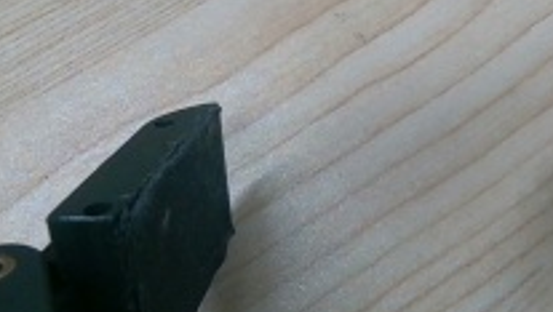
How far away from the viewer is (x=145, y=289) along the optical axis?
7.0 centimetres

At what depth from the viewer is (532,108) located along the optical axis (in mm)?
107

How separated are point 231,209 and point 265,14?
0.144ft

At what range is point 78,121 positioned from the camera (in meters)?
0.121

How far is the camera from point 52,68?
5.00 inches

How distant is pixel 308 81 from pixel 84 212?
0.061m

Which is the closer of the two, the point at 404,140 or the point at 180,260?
the point at 180,260

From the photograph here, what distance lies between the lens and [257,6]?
0.127m

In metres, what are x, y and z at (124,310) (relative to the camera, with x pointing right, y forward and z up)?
(-0.017, 0.069, -0.017)

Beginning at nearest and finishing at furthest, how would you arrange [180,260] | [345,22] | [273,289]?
[180,260] → [273,289] → [345,22]

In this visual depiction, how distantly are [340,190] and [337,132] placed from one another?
0.040 feet

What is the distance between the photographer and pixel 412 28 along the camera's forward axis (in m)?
0.119

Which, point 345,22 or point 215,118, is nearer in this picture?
point 215,118

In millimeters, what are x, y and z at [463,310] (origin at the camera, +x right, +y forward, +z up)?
(31, 93, -26)

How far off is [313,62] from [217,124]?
1.38 inches

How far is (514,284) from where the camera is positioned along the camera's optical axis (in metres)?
0.093

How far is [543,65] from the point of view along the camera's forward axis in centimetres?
11.0

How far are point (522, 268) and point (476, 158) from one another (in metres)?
0.022

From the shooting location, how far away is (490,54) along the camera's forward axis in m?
0.113

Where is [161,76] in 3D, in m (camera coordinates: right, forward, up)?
(-0.022, 0.123, 0.016)

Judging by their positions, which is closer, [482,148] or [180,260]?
[180,260]

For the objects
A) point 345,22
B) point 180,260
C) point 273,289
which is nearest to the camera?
point 180,260

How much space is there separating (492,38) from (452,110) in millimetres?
20
